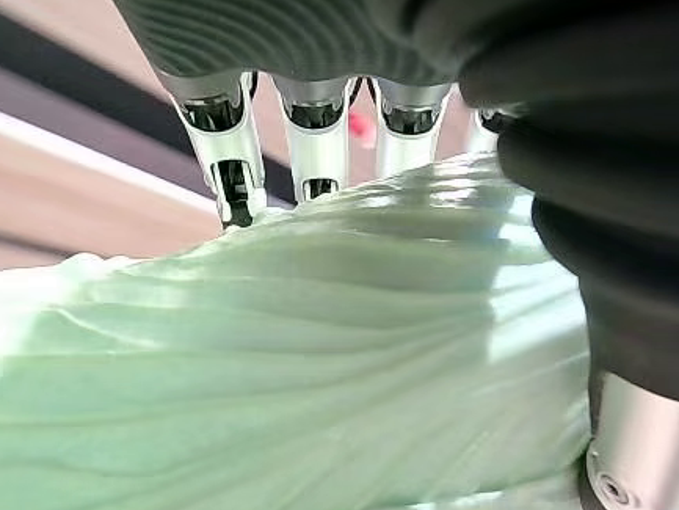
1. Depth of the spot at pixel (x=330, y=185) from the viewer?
The camera is 0.147 meters from the spot at pixel (x=330, y=185).
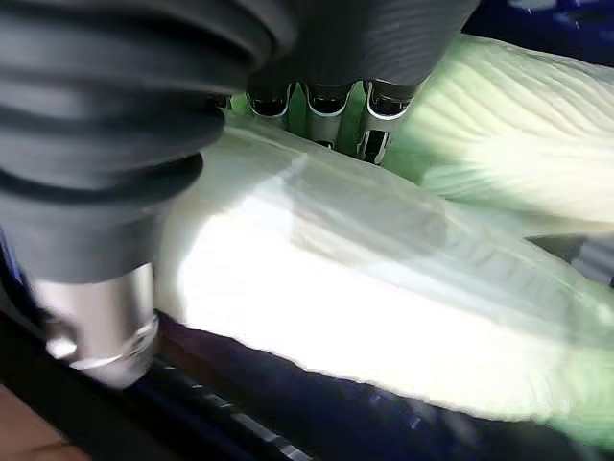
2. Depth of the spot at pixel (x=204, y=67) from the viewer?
The camera is 0.049 meters from the spot at pixel (x=204, y=67).
